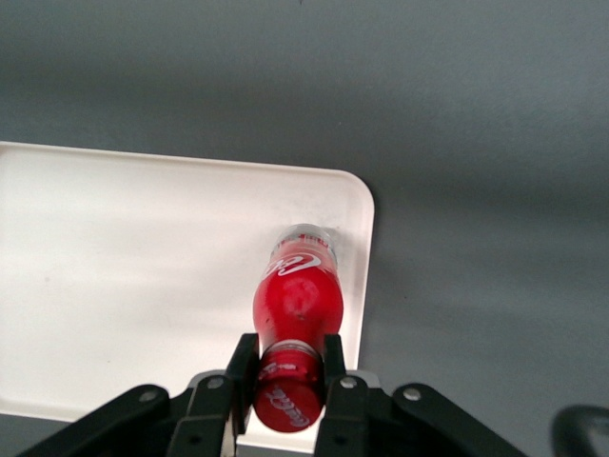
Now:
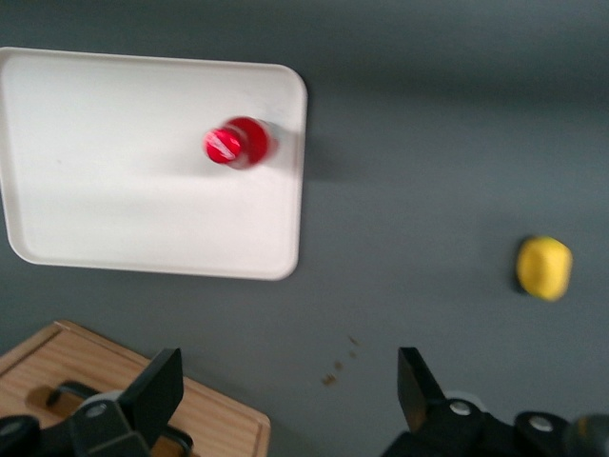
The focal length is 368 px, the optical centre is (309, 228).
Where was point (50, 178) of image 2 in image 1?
[35, 299]
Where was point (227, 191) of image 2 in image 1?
hidden
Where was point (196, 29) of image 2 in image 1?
[235, 124]
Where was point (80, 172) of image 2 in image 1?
[73, 294]
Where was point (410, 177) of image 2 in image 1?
[508, 315]
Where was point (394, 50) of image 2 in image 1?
[489, 155]
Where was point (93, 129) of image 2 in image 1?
[95, 241]
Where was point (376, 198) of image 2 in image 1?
[461, 341]
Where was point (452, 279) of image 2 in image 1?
out of view
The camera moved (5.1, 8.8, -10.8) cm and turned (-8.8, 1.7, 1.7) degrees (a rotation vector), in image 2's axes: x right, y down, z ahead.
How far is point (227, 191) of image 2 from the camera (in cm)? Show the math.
In image 1: hidden, so can't triangulate
Depth ≈ 46.9 cm
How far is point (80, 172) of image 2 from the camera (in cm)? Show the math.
In image 1: (73, 294)
Lens distortion: small
Without the rotation = (73, 294) rotated by (8.8, -1.7, -1.7) degrees = (63, 245)
Shift in y = 245 - 172 = 73 px
Pixels from centre = 245 - 228 = 17 px
Depth = (focal length * move down - pixels from centre * move ahead) / shift = (368 * 8.8 - 17 * (-10.8)) / 73 = (3238.4 - (-183.6)) / 73 = 3422 / 73 = 46.9 cm
